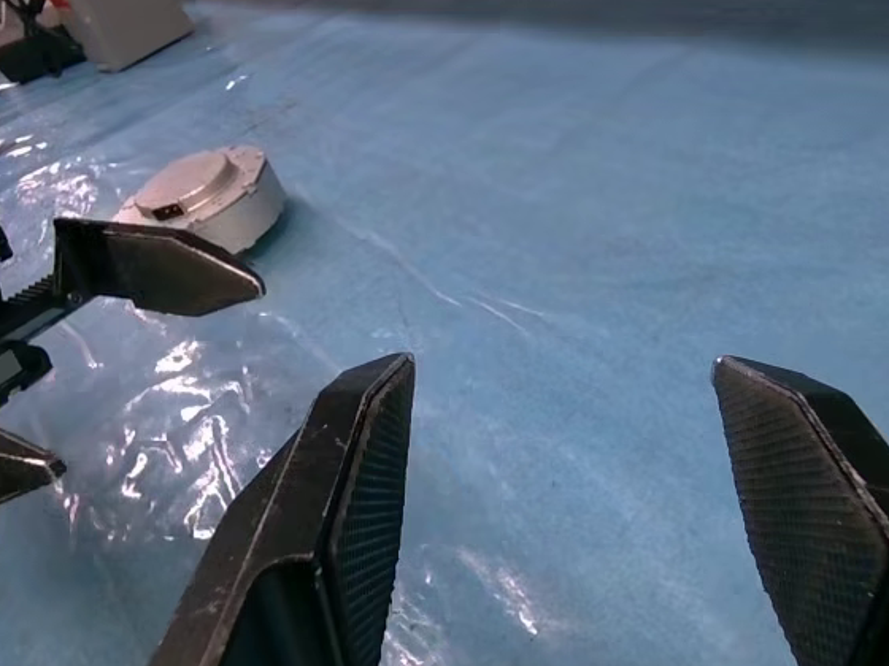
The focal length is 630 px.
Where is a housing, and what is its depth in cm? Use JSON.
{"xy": [203, 202], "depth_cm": 33.1}
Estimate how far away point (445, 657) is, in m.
0.17
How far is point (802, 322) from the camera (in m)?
0.22
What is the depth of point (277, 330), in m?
0.30
